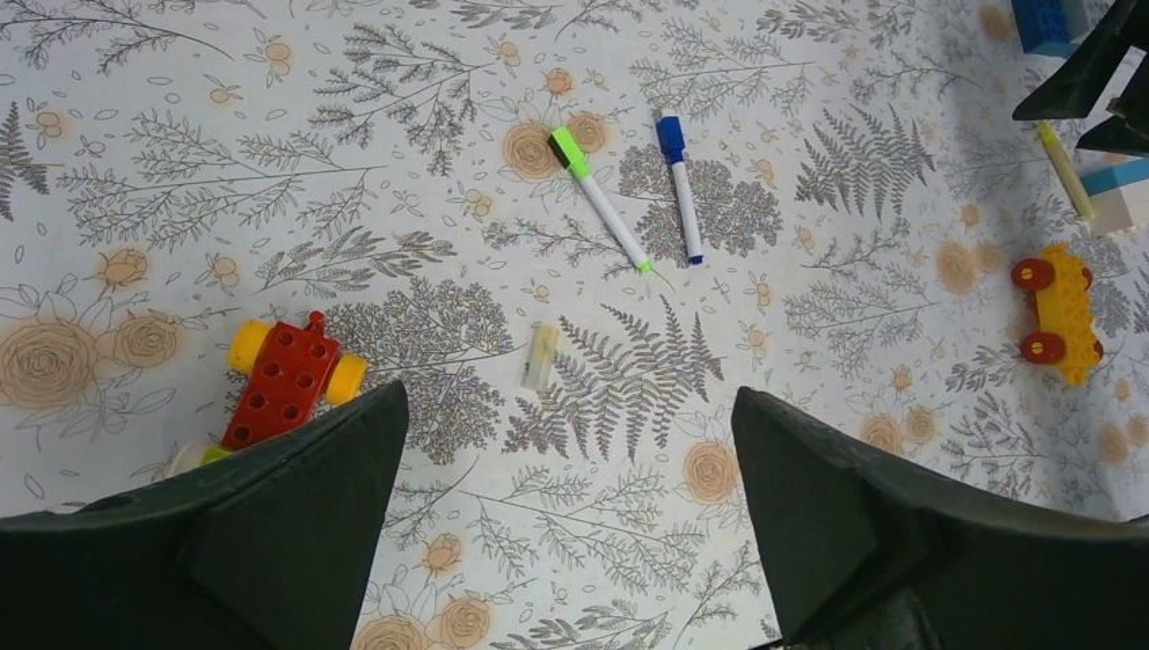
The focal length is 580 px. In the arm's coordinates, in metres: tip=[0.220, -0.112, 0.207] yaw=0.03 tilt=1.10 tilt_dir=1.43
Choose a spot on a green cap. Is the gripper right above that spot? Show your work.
Green cap: at (560, 141)
Where the gripper would land: (460, 429)
Offset right in the image ~ 0.052 m
Offset up in the image ~ 0.180 m
Image right, in the arm's axes = (cos(yaw), sin(yaw)) = (cos(0.03), sin(0.03)) = (1.000, 0.030)
Image up, in the arm's axes = (-sin(yaw), cos(yaw)) = (-0.030, 1.000)
Move = offset right * image right + offset up * image up = 0.052 * (1.000, 0.030) + 0.180 * (-0.030, 1.000) = (0.047, 0.182) m
Target = tip + move = (0.220, -0.112) + (0.047, 0.182) = (0.267, 0.070) m
Distance to move = sqrt(0.047**2 + 0.182**2) = 0.188 m
Lined up (within 0.02 m)? 0.188 >= 0.02, so no
